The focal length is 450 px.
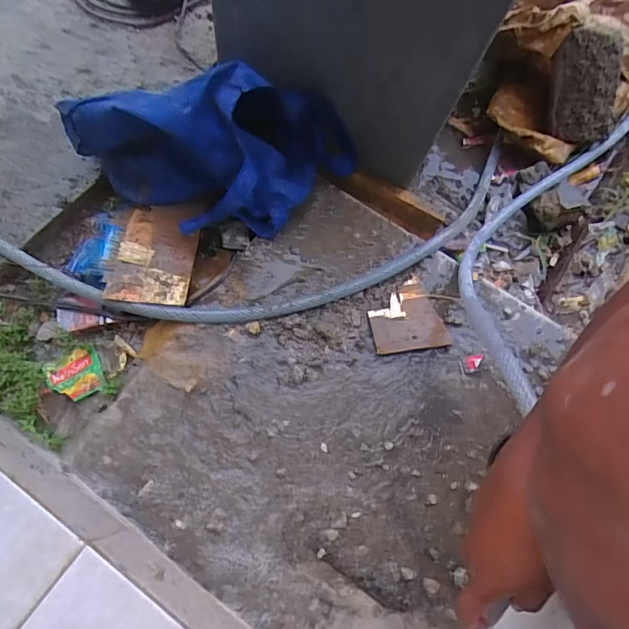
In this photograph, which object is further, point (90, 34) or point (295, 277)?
point (90, 34)

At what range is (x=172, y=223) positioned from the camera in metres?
0.680

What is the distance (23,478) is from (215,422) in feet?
0.710

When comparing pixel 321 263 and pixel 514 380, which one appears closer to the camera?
pixel 514 380

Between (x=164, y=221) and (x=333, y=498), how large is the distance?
0.466 metres

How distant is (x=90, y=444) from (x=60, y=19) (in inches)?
31.83

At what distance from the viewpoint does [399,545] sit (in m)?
0.545

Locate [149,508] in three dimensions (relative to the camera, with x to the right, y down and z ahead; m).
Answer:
(-0.202, 0.237, 0.548)

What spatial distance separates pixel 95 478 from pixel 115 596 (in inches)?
8.27

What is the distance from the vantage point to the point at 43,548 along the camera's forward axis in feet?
1.290

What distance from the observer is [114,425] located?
58.2cm

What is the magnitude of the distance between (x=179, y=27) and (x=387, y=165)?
1.571 feet

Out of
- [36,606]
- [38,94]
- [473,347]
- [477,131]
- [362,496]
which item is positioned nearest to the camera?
[36,606]

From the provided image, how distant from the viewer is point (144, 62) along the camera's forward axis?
830 mm

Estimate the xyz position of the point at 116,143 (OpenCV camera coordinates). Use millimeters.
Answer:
(-277, -239, 627)

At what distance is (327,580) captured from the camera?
53.3 centimetres

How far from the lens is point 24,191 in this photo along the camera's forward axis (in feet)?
2.335

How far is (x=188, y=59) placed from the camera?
83.5 cm

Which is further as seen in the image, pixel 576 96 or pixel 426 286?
pixel 576 96

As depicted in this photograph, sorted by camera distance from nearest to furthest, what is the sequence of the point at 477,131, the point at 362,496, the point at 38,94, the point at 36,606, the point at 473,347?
the point at 36,606, the point at 362,496, the point at 473,347, the point at 38,94, the point at 477,131

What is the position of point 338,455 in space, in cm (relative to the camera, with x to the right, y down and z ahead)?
(3.1, 18.1, 57.7)

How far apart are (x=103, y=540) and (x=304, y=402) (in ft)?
0.886

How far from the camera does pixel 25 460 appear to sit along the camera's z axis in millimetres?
469
